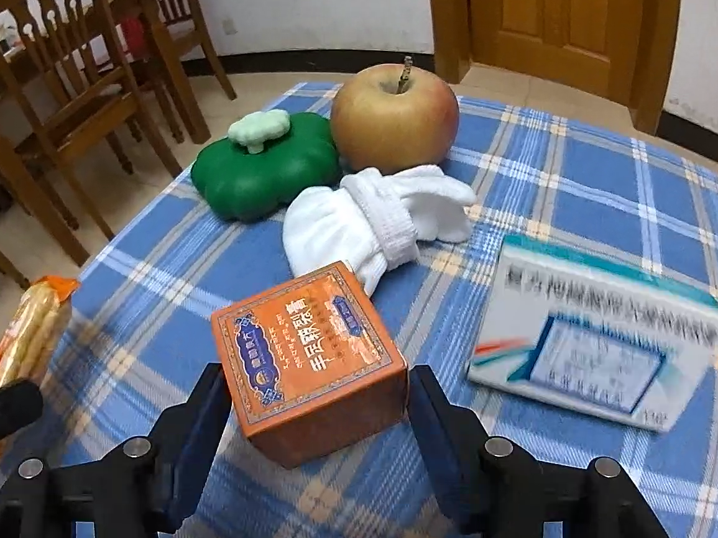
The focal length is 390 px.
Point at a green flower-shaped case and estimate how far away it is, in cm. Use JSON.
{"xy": [263, 174], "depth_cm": 20.2}
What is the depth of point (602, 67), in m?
1.12
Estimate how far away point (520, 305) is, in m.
0.11
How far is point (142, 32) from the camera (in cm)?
108.6
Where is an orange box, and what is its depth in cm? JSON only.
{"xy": [309, 361], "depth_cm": 10.1}
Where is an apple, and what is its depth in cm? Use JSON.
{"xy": [393, 118], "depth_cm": 17.1}
